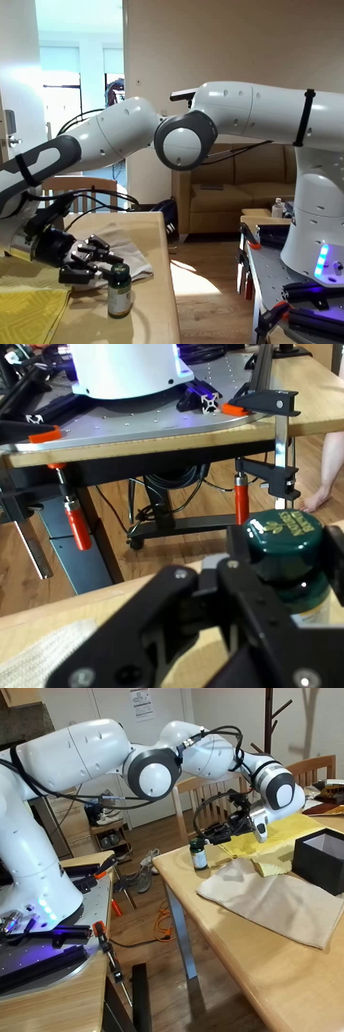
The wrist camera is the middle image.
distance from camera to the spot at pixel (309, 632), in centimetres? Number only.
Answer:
8.1
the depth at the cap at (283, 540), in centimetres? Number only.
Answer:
15.0
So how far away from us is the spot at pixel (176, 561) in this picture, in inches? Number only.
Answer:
64.1
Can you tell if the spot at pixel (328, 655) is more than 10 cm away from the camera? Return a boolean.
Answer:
False
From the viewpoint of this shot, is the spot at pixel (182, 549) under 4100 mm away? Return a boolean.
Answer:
True
